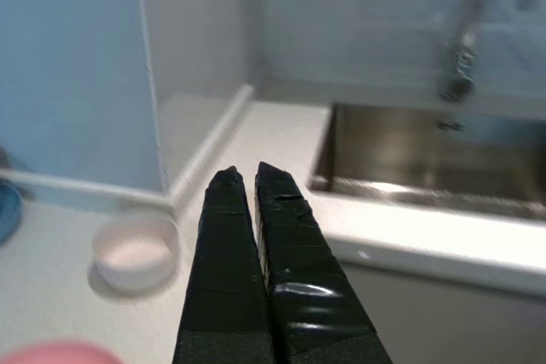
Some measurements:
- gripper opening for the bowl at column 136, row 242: 4 inches
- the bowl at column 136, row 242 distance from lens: 25 inches
